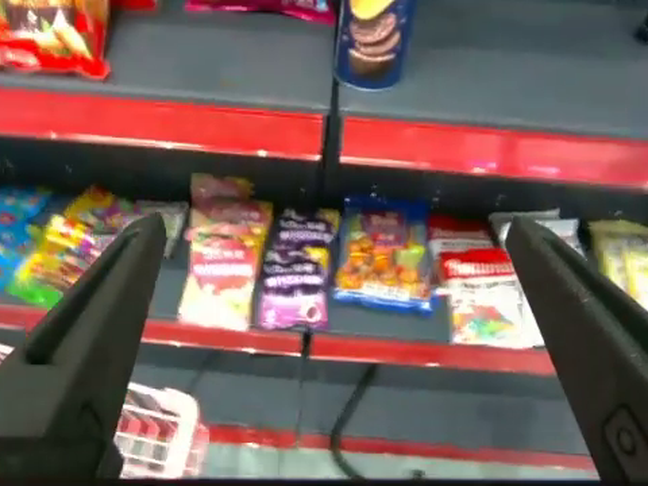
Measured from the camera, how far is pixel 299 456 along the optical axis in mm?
1015

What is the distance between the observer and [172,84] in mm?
390

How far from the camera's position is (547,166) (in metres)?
0.40

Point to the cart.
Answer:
(165, 425)

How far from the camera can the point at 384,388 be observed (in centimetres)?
103.9

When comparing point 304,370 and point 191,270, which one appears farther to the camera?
point 304,370

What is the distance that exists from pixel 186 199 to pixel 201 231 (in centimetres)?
14.2

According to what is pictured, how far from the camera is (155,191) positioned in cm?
85.8

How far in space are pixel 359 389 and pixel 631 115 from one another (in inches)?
31.32

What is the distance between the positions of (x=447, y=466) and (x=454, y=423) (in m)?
0.12

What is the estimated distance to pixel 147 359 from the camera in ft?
3.24

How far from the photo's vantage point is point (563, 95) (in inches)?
16.74

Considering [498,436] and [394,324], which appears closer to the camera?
[394,324]

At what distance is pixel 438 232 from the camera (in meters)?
0.83

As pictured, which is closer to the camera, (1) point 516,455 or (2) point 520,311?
(2) point 520,311

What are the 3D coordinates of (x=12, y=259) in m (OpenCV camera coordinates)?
(-0.524, 0.029, 0.713)

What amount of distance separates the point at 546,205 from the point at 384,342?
1.465 ft

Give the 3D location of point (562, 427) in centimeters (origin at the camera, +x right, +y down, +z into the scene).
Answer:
(57.0, 44.2, 106.0)
